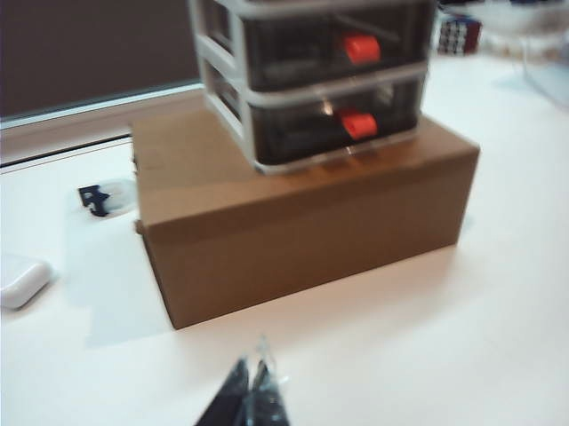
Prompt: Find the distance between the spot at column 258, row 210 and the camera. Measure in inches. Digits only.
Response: 9.9

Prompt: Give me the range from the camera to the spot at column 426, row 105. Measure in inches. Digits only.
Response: 23.6

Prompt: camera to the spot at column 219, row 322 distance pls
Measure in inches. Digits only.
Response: 11.4

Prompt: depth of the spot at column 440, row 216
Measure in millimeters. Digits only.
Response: 318

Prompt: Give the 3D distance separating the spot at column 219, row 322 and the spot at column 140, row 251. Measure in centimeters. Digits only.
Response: 11.7

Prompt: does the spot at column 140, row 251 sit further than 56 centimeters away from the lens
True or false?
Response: false

